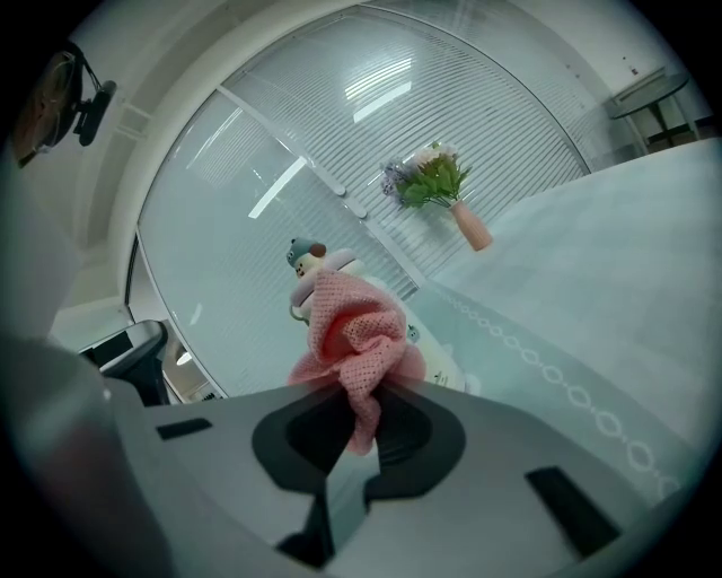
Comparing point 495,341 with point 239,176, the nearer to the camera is point 495,341.
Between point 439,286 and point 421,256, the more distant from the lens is point 421,256.
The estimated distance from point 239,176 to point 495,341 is 88.3 centimetres.
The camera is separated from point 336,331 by 9.9 centimetres.
